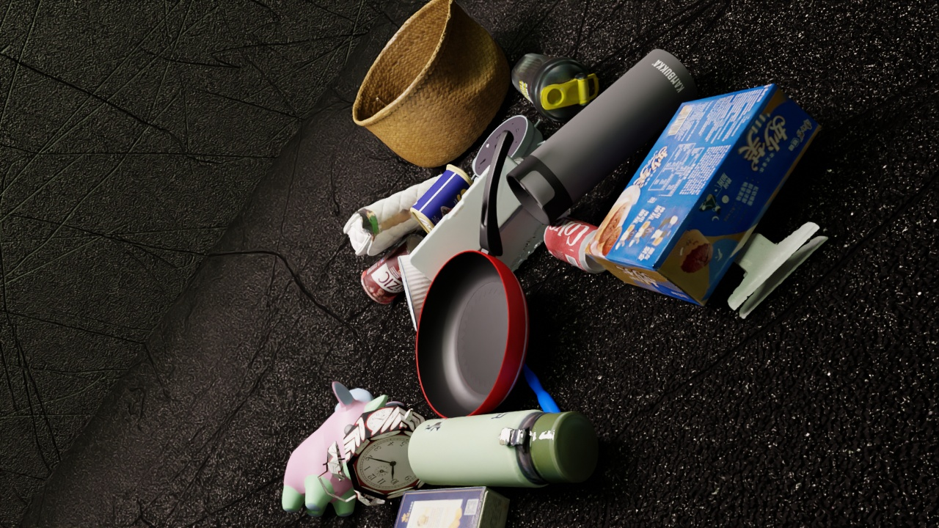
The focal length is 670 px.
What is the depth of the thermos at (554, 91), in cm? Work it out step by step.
Edge pixels: (525, 54), (580, 110)
Real span across the view ≈ 12.7 cm
Apparent span = √((580 - 525)² + (110 - 54)²) = 78 px
Depth = focal length × real span / apparent span = 670 × 12.7 / 78 = 109.1 cm
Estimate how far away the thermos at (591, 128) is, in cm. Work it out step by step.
Edge pixels: (522, 205), (684, 66)
Real span across the view ≈ 26.4 cm
Apparent span = √((684 - 522)² + (205 - 66)²) = 213 px
Depth = focal length × real span / apparent span = 670 × 26.4 / 213 = 83.0 cm
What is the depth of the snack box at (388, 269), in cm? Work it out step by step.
Edge pixels: (362, 287), (422, 238)
Real span across the view ≈ 13.4 cm
Apparent span = √((422 - 362)² + (287 - 238)²) = 77 px
Depth = focal length × real span / apparent span = 670 × 13.4 / 77 = 116.6 cm
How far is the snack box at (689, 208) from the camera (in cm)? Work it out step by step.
Edge pixels: (772, 84), (635, 285)
Real span across the view ≈ 24.7 cm
Apparent span = √((772 - 635)² + (285 - 84)²) = 243 px
Depth = focal length × real span / apparent span = 670 × 24.7 / 243 = 68.1 cm
